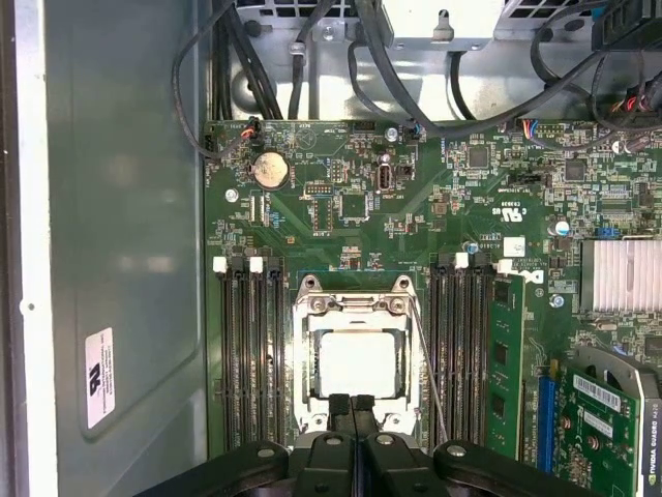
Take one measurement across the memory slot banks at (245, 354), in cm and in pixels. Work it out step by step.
True size ~ 3.6 cm
Edge pixels: (223, 354), (283, 354)
Apparent size = 283 - 223 = 60 px
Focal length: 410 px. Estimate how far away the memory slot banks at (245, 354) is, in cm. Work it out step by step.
Distance = focal length * true size / apparent size = 410 * 3.6 / 60 = 24.6 cm
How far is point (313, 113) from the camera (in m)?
0.26
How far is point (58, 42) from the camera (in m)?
0.10
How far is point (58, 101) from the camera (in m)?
0.10
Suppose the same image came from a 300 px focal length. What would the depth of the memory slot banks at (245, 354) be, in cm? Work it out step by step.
Distance = focal length * true size / apparent size = 300 * 3.6 / 60 = 18.0 cm
